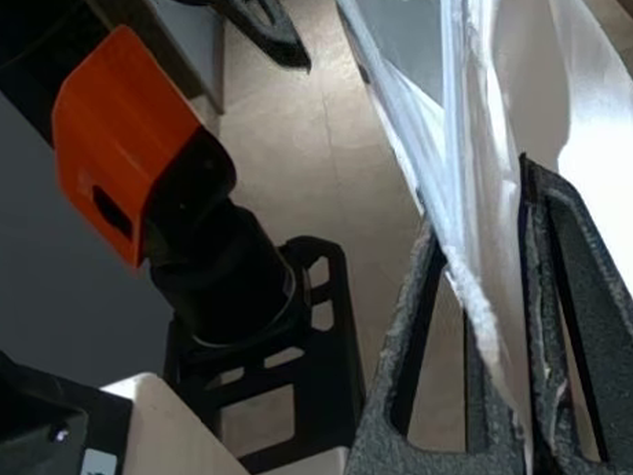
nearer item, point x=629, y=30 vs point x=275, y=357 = point x=275, y=357
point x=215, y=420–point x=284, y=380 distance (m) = 0.06
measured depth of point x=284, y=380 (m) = 0.64
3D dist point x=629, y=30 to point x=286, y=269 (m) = 1.52
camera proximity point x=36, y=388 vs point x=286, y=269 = point x=36, y=388
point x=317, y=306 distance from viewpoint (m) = 0.68
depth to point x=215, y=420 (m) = 0.65
